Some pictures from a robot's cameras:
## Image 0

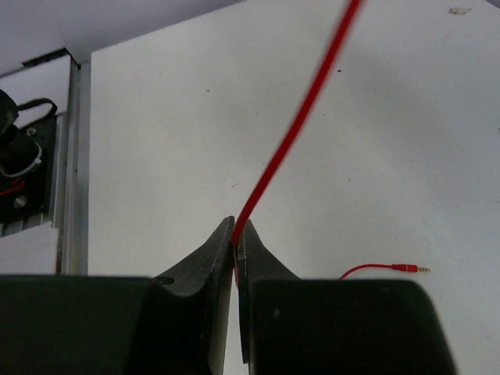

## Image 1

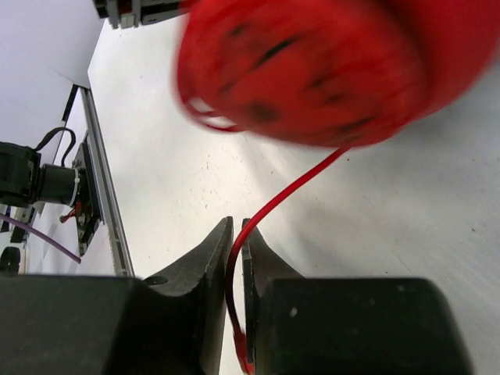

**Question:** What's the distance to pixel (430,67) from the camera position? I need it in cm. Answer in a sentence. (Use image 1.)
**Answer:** Pixel (430,67) sits about 7.5 cm away.

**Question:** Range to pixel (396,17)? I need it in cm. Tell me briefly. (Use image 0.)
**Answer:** Estimated at 52.7 cm.

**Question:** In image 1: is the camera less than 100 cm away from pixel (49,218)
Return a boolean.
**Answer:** True

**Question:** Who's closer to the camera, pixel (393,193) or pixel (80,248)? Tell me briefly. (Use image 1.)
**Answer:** Pixel (393,193).

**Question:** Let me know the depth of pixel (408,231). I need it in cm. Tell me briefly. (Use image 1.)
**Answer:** Looks like 12.8 cm.

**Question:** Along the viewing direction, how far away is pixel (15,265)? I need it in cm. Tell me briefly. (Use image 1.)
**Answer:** 82.8 cm, roughly.

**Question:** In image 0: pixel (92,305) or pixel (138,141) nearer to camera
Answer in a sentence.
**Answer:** That's pixel (92,305).

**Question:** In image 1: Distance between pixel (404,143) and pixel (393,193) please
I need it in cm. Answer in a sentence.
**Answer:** It comes to 2.3 cm.

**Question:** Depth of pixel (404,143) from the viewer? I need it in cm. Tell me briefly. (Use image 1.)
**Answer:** Looks like 13.5 cm.

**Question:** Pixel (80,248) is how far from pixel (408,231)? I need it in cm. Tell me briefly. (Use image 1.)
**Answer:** Somewhere around 49.4 cm.

